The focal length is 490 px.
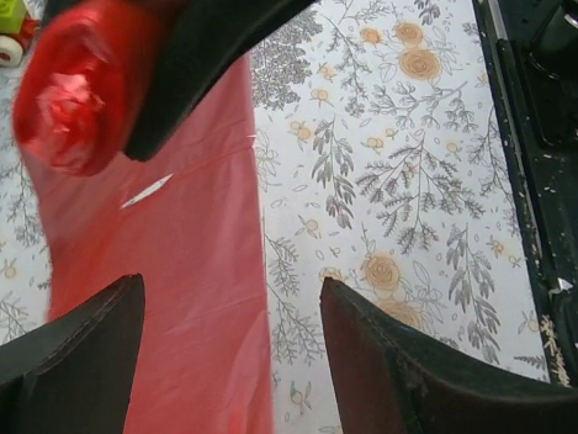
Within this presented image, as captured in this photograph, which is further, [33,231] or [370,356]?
[33,231]

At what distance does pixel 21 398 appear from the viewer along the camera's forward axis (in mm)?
62

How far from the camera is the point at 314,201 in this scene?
1.316 feet

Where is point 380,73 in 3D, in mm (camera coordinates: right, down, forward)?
(85, -135, 471)

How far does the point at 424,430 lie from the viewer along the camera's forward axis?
0.07 meters

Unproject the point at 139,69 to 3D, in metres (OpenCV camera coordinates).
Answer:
(-0.023, -0.023, 0.075)

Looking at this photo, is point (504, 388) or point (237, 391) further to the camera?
point (237, 391)

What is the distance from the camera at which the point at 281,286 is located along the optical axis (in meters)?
0.36

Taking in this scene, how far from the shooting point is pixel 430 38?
0.50m

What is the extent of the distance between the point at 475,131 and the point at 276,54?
19.5 cm

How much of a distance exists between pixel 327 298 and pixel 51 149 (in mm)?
89

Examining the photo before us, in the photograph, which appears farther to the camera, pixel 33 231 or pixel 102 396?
pixel 33 231

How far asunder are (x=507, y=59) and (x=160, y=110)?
1.605 ft

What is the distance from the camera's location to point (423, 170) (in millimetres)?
426

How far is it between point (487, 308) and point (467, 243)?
0.05 metres

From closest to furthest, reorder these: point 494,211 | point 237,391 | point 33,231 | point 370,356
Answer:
point 370,356, point 237,391, point 33,231, point 494,211

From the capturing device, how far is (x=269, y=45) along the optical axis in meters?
0.47

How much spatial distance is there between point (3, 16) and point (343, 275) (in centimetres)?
36.5

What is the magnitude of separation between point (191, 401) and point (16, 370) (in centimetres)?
26.4

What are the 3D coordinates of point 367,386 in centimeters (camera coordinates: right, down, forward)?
(1.6, 3.4, 9.8)

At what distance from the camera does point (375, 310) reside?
0.12 metres

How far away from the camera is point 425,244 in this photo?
0.39 meters

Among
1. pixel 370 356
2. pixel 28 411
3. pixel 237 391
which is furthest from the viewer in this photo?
pixel 237 391
